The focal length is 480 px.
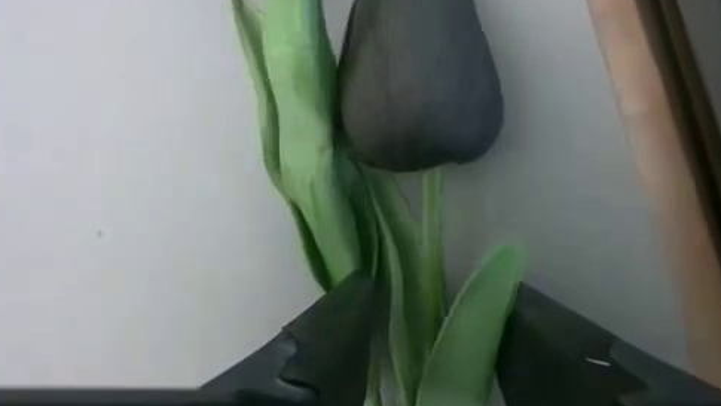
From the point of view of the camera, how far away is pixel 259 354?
0.221ft

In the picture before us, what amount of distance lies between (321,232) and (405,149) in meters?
0.028

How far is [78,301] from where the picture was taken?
0.486 feet

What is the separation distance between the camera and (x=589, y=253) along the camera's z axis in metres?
0.093

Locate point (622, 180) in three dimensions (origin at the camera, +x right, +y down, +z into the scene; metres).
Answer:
(0.050, -0.004, 0.089)

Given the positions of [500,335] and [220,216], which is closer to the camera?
[500,335]

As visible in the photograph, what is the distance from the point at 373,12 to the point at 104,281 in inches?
4.39

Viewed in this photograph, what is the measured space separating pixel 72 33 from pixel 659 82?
14.6cm

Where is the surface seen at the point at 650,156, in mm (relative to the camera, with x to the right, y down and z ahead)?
(55, -9, 87)

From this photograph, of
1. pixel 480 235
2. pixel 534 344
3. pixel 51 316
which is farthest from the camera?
pixel 51 316

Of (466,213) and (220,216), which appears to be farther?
(220,216)

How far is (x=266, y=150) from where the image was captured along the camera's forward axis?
0.112 metres

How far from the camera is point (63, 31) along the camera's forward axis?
13.7cm

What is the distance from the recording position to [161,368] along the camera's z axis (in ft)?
0.466

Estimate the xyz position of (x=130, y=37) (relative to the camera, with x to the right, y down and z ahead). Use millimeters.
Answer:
(-61, -44, 131)

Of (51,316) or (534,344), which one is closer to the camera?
(534,344)

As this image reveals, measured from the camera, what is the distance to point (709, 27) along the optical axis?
77 millimetres

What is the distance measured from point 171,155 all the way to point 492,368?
3.81 inches

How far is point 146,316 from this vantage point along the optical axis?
0.462 ft

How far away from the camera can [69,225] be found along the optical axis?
14.6cm

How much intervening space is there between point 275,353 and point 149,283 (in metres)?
0.086

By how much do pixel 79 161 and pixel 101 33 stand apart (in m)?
0.036

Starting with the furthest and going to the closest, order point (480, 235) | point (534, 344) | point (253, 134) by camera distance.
point (253, 134), point (480, 235), point (534, 344)
